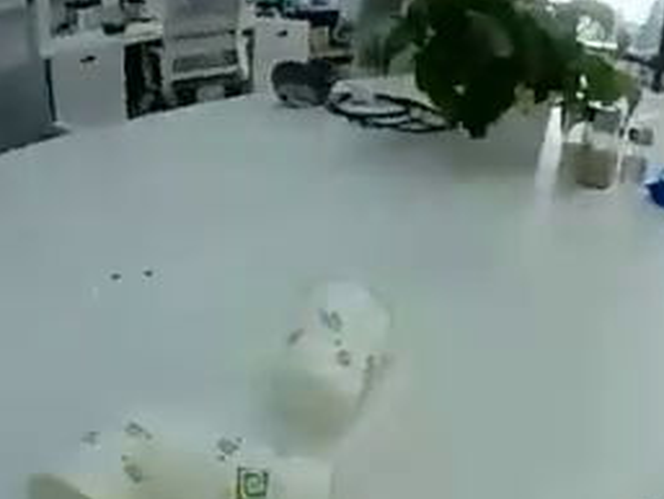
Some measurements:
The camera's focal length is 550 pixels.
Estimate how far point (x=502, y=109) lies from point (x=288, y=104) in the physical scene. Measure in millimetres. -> roughly 505 millimetres
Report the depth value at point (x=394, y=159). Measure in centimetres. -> Approximately 81.7 centimetres.
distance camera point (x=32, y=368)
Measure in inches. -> About 15.4 inches from the camera.
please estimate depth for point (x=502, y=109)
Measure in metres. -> About 0.753 metres from the camera.
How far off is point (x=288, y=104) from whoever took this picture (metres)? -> Somewhere near 1.113 metres.
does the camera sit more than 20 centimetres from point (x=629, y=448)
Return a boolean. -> True
